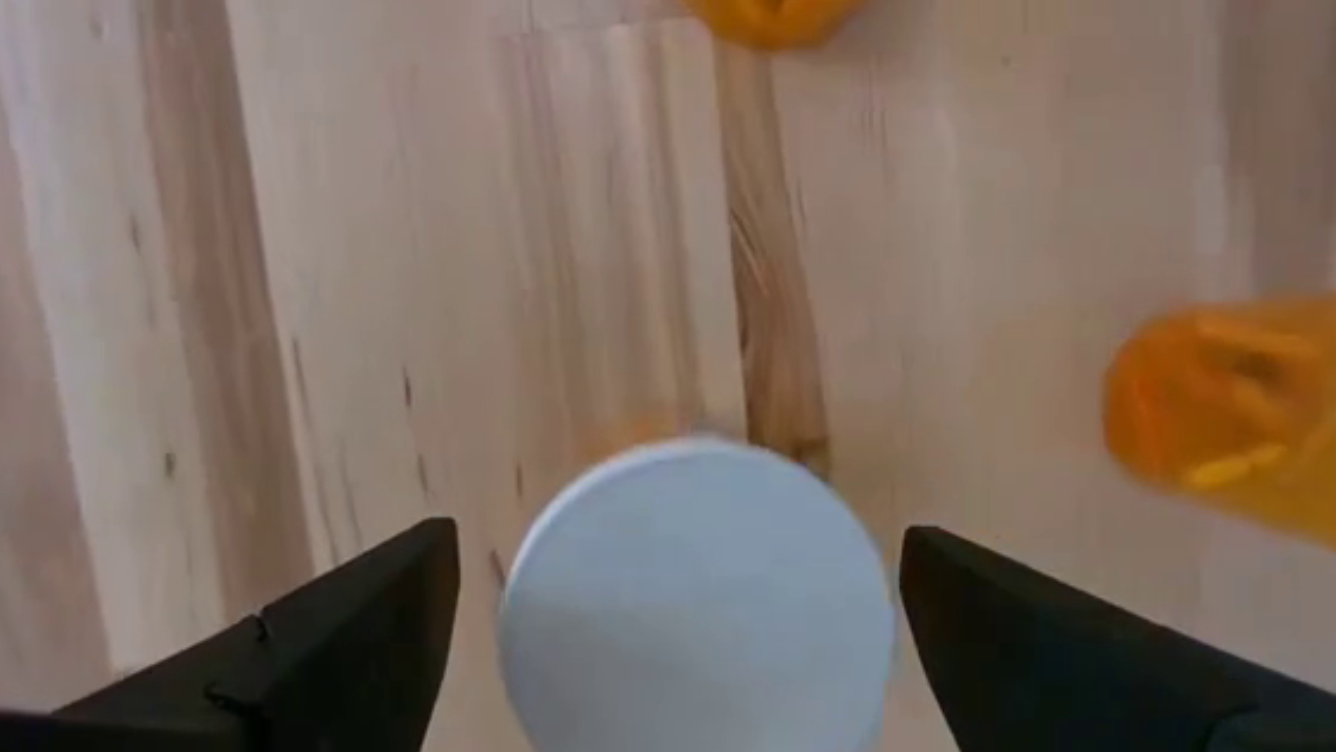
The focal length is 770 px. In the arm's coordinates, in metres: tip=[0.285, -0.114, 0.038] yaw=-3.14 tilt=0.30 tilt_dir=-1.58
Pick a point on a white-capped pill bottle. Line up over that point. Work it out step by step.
White-capped pill bottle: at (694, 627)
Where the gripper would land: (693, 565)
Offset right in the picture: about -0.002 m
Offset up in the picture: about -0.002 m
Picture right, in the arm's axes = (cos(yaw), sin(yaw)) = (cos(-3.14), sin(-3.14)) = (-1.000, -0.002)
Picture up, in the arm's axes = (-sin(yaw), cos(yaw)) = (0.002, -1.000)
Move = offset right * picture right + offset up * picture up = -0.002 * (-1.000, -0.002) + (-0.002) * (0.002, -1.000) = (0.002, 0.002) m
Target = tip + move = (0.285, -0.114) + (0.002, 0.002) = (0.287, -0.112) m
Length of the move = sqrt(0.002^2 + 0.002^2) = 0.003 m
Lined up already (within 0.02 m)? 0.003 < 0.02, so yes
